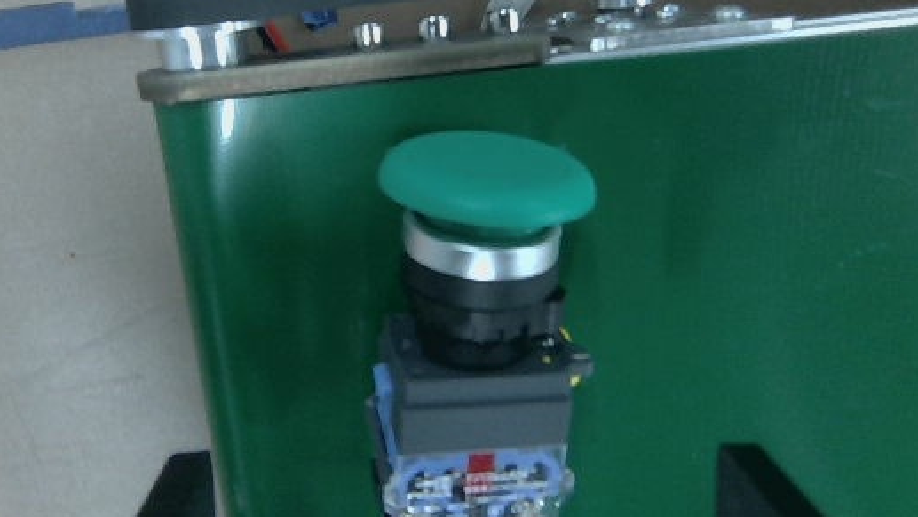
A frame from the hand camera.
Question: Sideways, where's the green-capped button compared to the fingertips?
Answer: 0.3 cm to the right.

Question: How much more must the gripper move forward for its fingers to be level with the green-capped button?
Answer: 0.8 cm or so.

